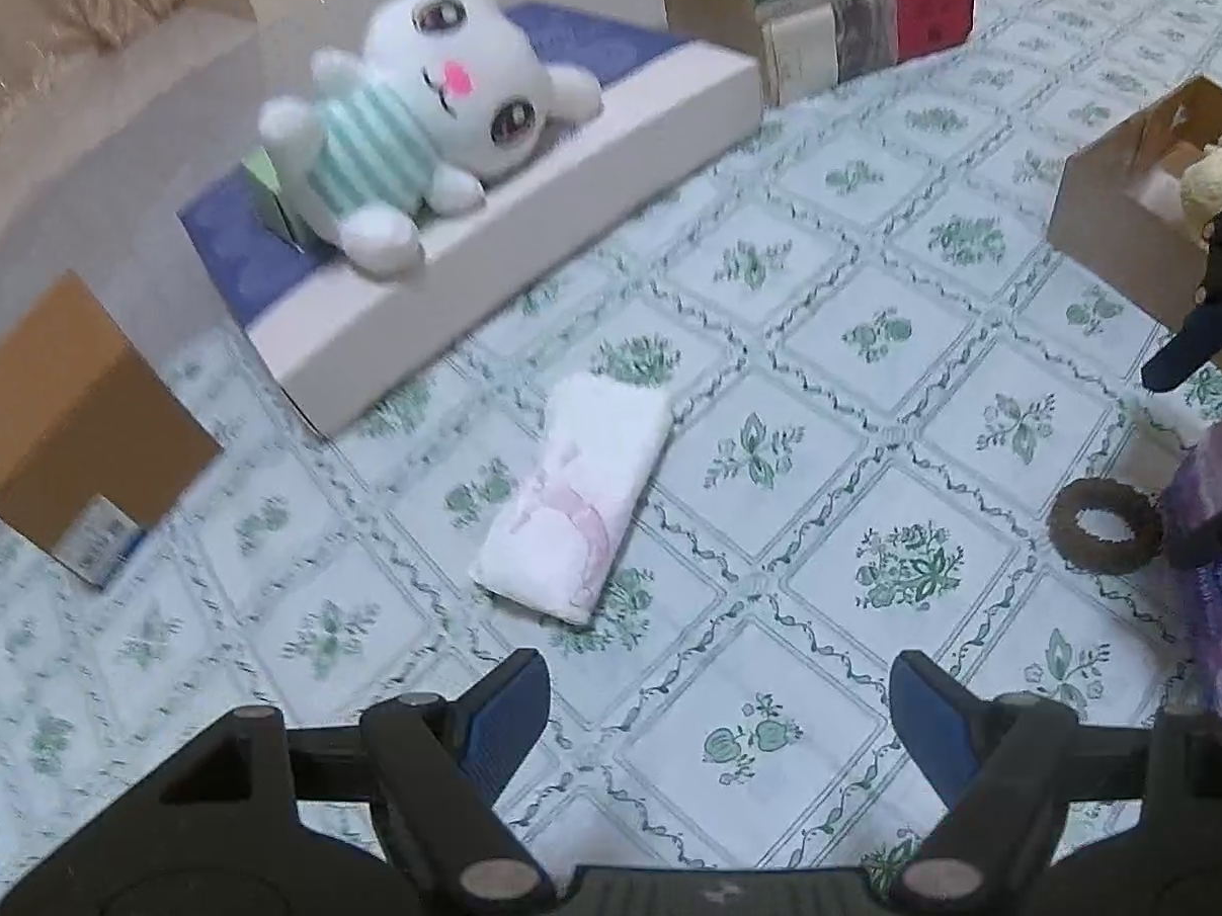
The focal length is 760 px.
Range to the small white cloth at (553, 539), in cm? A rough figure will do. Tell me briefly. The depth of the small white cloth at (553, 539) is 31 centimetres.
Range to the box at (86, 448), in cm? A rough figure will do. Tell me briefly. The depth of the box at (86, 448) is 30 centimetres.
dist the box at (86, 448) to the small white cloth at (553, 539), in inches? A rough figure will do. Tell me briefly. Going straight from the box at (86, 448) to the small white cloth at (553, 539) covers 11 inches.
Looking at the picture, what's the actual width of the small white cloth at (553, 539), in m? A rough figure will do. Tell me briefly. Width-wise, the small white cloth at (553, 539) comes in at 0.05 metres.
